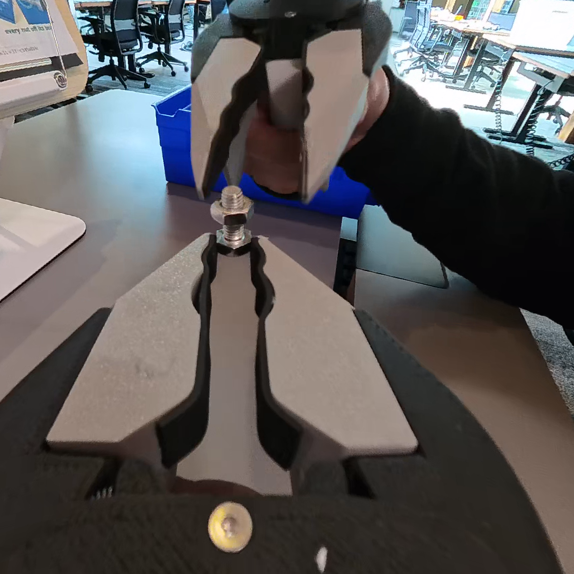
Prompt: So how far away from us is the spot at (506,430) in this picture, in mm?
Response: About 283 mm.

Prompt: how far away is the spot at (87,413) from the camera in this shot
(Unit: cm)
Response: About 6.5 cm.

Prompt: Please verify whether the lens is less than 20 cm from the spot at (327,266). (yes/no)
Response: No.

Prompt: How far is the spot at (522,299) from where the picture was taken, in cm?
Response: About 36.7 cm.

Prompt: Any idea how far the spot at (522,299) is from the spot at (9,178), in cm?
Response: About 59.6 cm.

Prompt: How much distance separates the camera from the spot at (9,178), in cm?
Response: About 42.3 cm.

